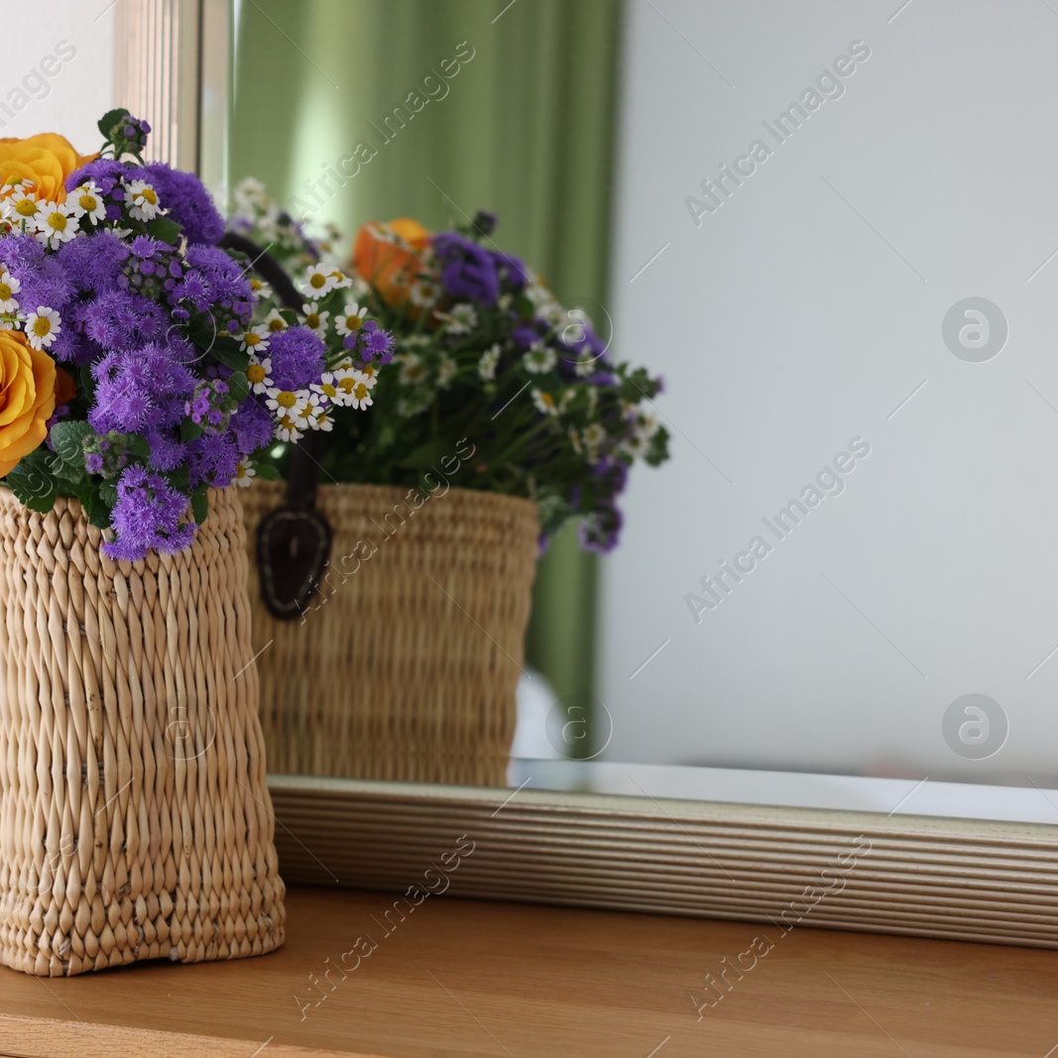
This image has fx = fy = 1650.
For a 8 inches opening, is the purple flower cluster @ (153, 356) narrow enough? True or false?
True
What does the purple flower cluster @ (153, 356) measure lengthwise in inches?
6.0 inches
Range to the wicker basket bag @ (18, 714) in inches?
26.4 inches
